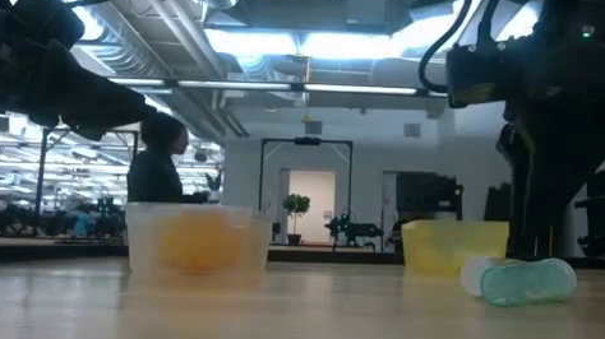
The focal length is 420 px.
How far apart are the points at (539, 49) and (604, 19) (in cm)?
4.3
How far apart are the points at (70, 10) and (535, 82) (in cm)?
40.6
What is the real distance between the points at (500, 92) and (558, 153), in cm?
7.3
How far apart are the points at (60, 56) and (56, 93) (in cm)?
3.1
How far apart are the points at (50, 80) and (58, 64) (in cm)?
1.7
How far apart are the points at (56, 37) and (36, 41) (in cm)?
2.3
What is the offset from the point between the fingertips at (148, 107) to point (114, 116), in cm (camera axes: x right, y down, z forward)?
-4.0, 0.6, 1.3
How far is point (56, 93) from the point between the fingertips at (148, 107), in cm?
7.2
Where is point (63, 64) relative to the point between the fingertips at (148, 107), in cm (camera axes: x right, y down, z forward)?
-5.2, -2.7, -4.3
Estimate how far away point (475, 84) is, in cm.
28.8
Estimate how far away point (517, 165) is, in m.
0.324
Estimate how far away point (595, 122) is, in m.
0.238
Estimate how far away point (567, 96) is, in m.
0.242
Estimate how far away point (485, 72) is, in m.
0.289
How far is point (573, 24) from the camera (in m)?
0.274
